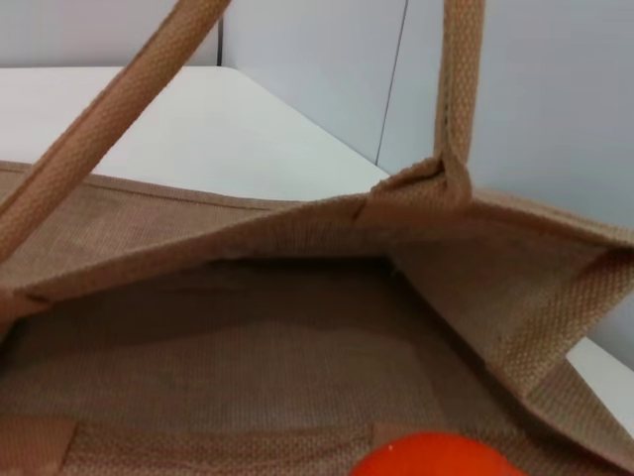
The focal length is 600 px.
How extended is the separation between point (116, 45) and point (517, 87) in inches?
23.02

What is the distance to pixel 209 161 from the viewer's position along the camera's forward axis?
1.837ft

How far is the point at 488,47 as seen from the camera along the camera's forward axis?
440 millimetres

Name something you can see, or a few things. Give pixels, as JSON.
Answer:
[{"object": "orange", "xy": [431, 457]}]

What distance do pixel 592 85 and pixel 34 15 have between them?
25.87 inches

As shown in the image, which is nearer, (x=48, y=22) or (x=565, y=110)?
(x=565, y=110)

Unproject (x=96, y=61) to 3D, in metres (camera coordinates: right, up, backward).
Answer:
(-0.302, 0.236, -0.806)

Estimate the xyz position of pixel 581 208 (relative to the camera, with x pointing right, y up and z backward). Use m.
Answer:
(0.168, 0.020, -0.396)

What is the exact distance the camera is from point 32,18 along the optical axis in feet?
2.423

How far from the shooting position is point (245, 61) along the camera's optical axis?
833 mm

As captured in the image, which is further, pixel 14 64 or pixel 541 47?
pixel 14 64

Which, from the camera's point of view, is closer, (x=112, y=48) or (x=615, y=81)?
(x=615, y=81)

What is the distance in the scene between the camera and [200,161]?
556mm

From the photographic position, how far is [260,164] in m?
0.569

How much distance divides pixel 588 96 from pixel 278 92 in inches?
17.69

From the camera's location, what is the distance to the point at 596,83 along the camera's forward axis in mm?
375

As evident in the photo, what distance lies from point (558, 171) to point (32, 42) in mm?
654

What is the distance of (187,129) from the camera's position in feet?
2.051
